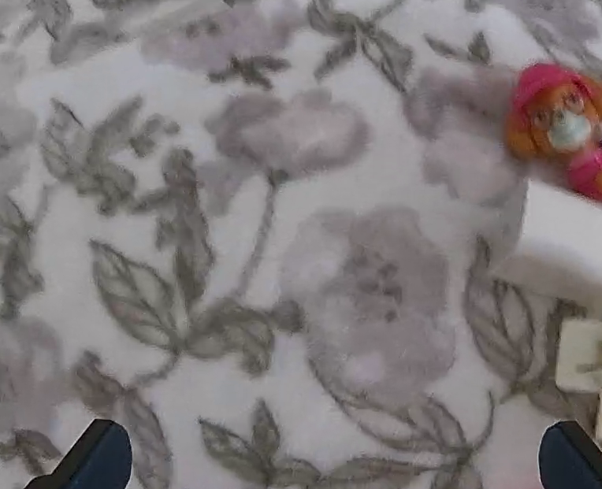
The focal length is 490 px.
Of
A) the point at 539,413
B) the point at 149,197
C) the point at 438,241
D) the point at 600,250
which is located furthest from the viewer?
the point at 149,197

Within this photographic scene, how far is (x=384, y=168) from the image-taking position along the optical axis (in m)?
0.192

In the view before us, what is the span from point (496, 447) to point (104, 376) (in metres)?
0.152

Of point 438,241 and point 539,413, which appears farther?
point 438,241

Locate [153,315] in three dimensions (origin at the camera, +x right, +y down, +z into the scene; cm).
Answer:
(-5.8, 2.7, 18.3)

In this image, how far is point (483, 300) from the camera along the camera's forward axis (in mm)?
170

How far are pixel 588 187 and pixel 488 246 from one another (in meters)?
0.047

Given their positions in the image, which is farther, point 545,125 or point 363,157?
point 363,157

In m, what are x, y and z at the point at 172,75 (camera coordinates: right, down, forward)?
(-0.062, -0.082, 0.219)

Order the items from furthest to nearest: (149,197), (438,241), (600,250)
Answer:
1. (149,197)
2. (438,241)
3. (600,250)

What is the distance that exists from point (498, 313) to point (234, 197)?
113 mm

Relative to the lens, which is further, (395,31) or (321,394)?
(395,31)

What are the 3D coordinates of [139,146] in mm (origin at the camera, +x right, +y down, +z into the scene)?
(-73, -46, 210)

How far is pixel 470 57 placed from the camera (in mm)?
205

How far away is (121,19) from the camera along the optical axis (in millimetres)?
244

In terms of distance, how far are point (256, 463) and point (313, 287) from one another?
0.223 feet

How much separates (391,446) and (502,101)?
0.150 metres

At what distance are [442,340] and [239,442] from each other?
82 millimetres

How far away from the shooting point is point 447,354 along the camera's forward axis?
16.5 centimetres

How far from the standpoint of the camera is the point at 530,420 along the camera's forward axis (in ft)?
0.502

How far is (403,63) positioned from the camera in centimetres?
20.4

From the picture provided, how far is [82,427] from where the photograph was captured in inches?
6.70

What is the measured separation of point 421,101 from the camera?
0.199 metres
